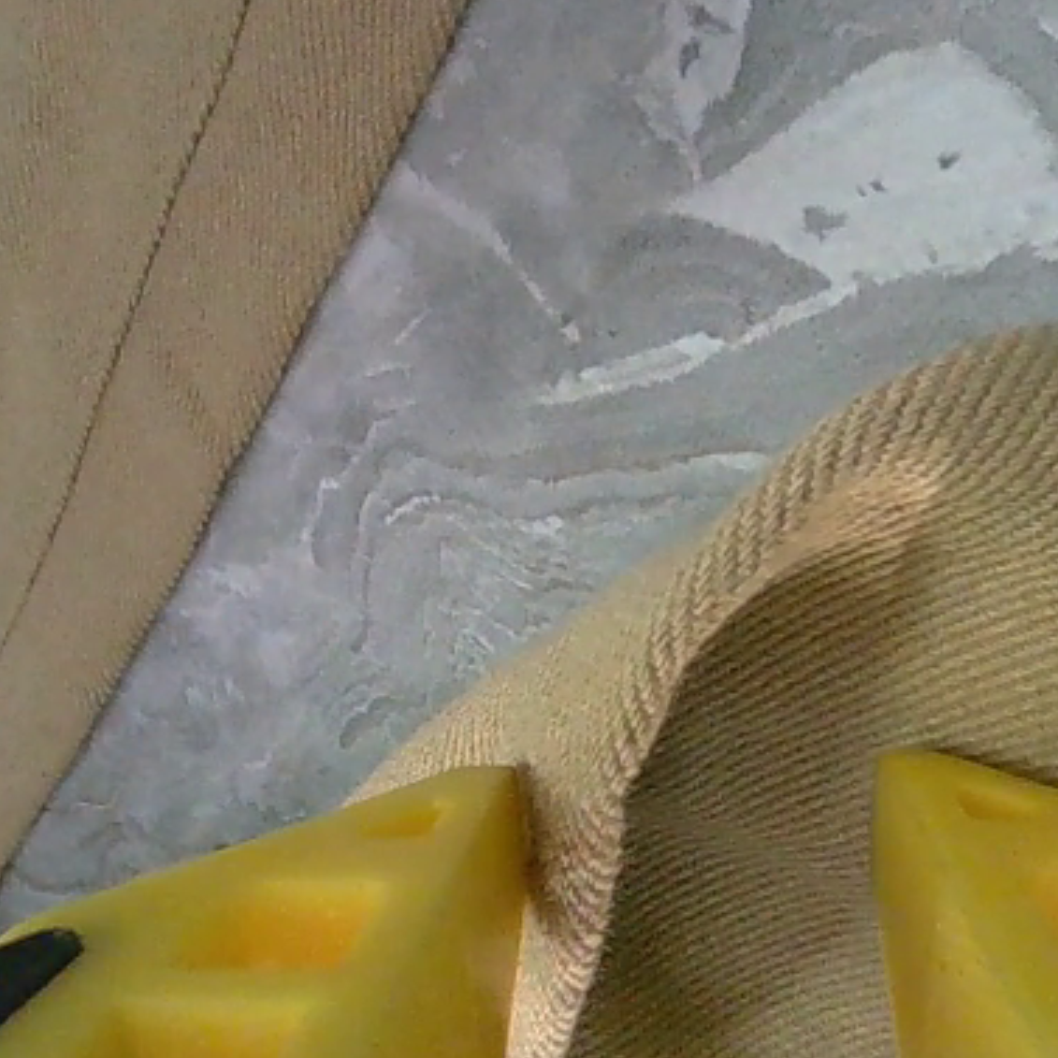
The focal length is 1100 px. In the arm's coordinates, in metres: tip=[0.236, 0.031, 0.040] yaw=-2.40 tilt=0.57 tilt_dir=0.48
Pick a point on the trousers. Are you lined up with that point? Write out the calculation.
Trousers: at (1048, 565)
Where the gripper would land: (698, 811)
Offset right in the picture ~ 0.026 m
Offset up in the picture ~ 0.027 m
Picture right, in the arm's axes = (cos(yaw), sin(yaw)) = (cos(-2.40), sin(-2.40)) = (-0.737, -0.675)
Picture up, in the arm's axes = (-sin(yaw), cos(yaw)) = (0.675, -0.737)
Move = offset right * picture right + offset up * picture up = 0.026 * (-0.737, -0.675) + 0.027 * (0.675, -0.737) = (-0.001, -0.037) m
Goal = tip + move = (0.236, 0.031) + (-0.001, -0.037) = (0.235, -0.006) m
Distance to move = sqrt((-0.001)**2 + (-0.037)**2) = 0.037 m
Lined up (within 0.02 m)? 0.037 >= 0.02, so no
